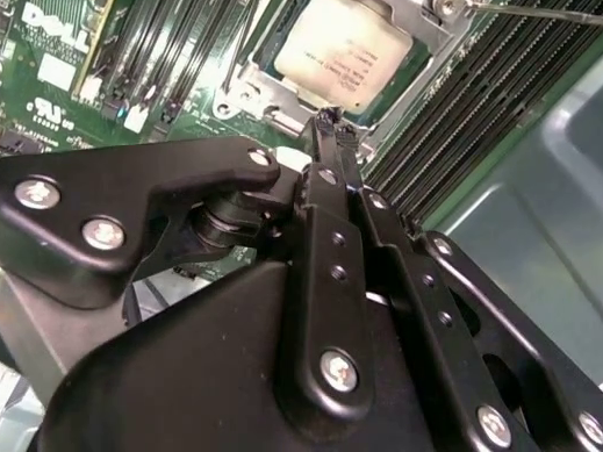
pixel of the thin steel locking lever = (x=561, y=14)
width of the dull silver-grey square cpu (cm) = 4.3
